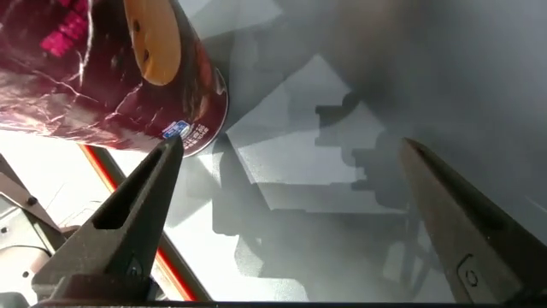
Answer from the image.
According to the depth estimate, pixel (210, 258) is 164 mm from the camera.
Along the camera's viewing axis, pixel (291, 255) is 159 mm out.
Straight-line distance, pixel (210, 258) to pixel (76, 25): 134 mm.
